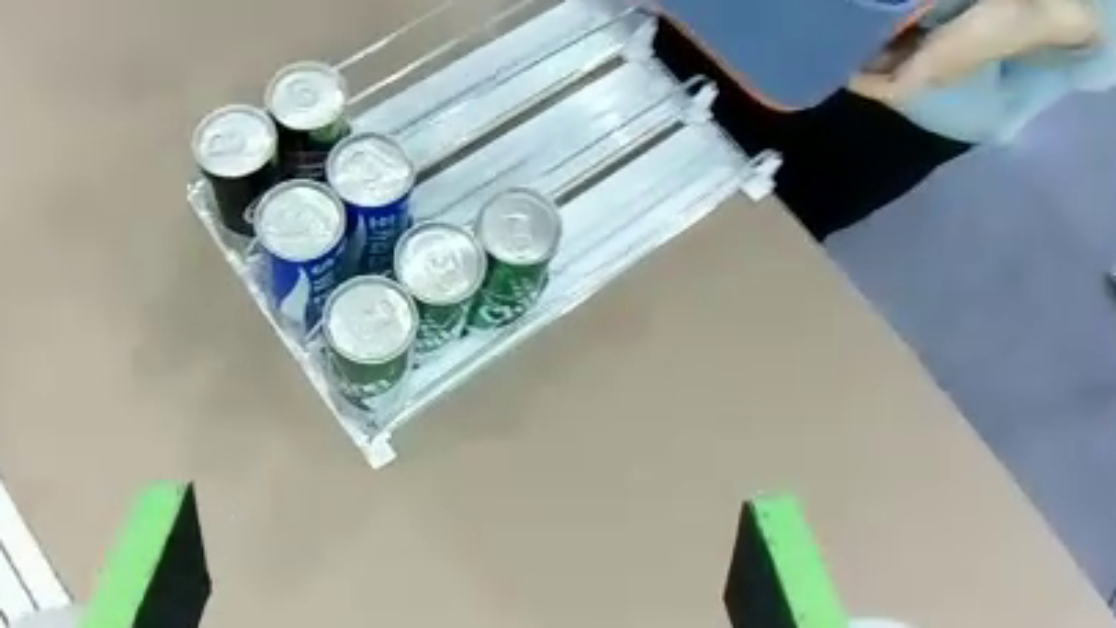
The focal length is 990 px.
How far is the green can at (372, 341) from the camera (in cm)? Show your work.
Actual size ≈ 4.8 cm
Edges: (326, 341), (414, 341)
Apparent size = 414 - 326 = 88 px
Depth = focal length × actual size / apparent size = 990 × 4.8 / 88 = 54.0 cm
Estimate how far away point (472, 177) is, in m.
0.74
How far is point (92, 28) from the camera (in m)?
0.78
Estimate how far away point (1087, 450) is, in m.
1.65
